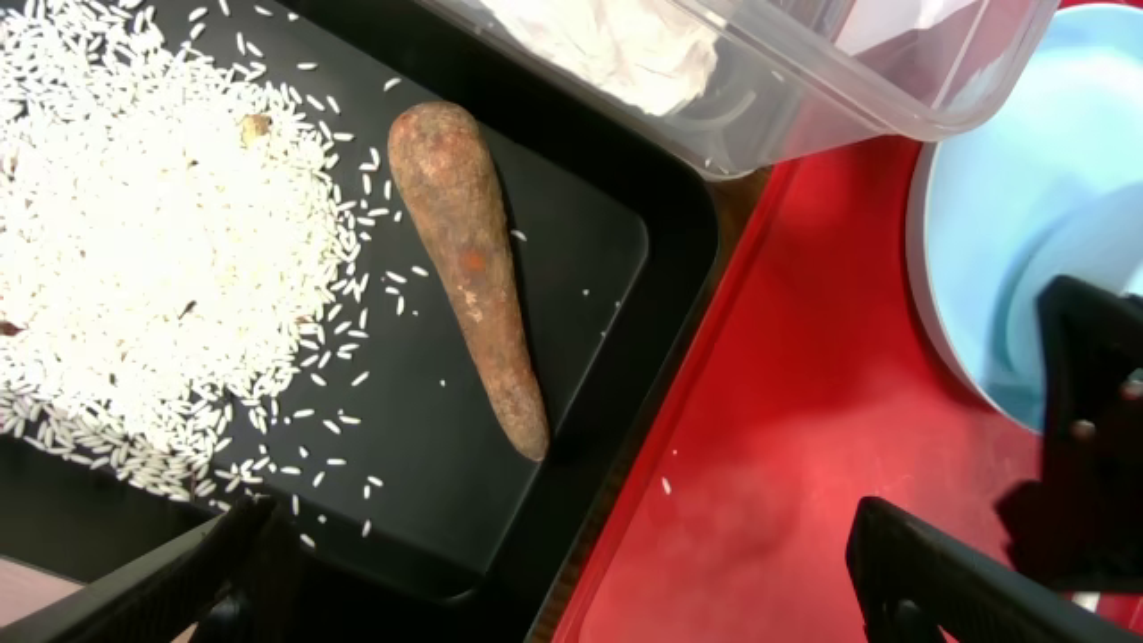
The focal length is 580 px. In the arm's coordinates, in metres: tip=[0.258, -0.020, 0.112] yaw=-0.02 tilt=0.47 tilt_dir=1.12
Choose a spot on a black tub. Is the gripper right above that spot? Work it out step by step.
Black tub: pixel (477, 515)
Spot straight below the gripper: (503, 412)
Offset right in the image ≈ -0.008 m
Offset up in the image ≈ -0.041 m
Image right, in the arm's axes = (cos(yaw), sin(yaw)) = (cos(-0.02), sin(-0.02)) = (1.000, -0.020)
Image up, in the arm's axes = (-sin(yaw), cos(yaw)) = (0.020, 1.000)
Move = offset right * image right + offset up * image up = -0.008 * (1.000, -0.020) + (-0.041) * (0.020, 1.000) = (-0.009, -0.041) m
New position = tip + move = (0.258, -0.020) + (-0.009, -0.041) = (0.249, -0.061) m
Distance to move = sqrt((-0.009)^2 + (-0.041)^2) = 0.042 m
Lined up (within 0.02 m)? 0.042 >= 0.02, so no
